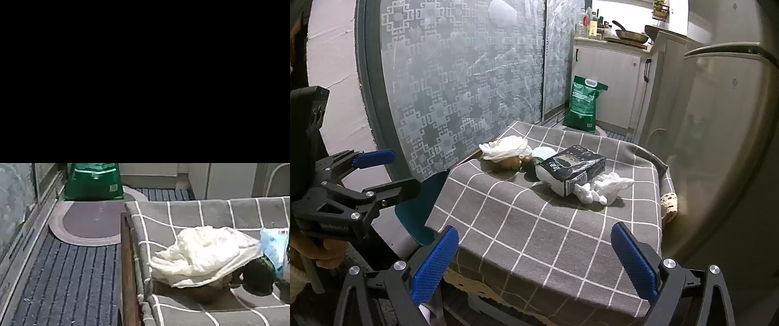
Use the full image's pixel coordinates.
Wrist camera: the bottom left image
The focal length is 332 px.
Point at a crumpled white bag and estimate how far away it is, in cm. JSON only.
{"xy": [205, 251], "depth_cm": 23.4}
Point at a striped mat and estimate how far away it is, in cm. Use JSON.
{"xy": [64, 297], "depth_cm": 89.2}
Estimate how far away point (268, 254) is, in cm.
28.7
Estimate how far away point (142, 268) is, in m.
0.253
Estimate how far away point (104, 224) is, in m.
1.255
